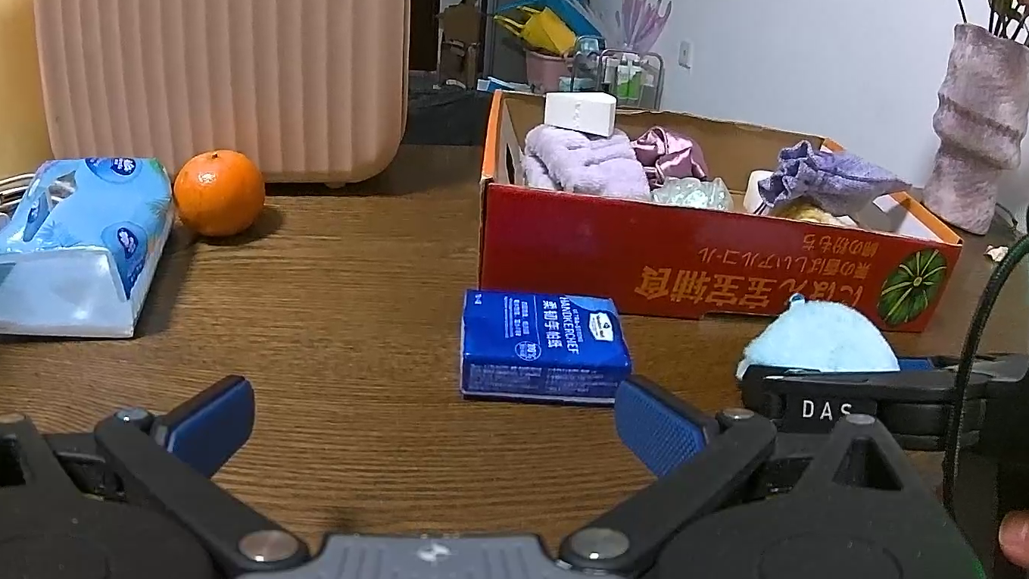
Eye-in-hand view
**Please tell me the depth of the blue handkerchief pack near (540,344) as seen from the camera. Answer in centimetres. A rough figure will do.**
23 cm

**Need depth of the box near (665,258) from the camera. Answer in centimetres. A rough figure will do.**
28 cm

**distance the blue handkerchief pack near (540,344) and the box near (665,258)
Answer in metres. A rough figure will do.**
0.09 m

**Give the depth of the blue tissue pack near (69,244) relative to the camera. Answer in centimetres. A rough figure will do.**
23 cm

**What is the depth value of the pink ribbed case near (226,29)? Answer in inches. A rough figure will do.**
14 in

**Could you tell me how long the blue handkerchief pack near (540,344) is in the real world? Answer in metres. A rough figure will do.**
0.07 m

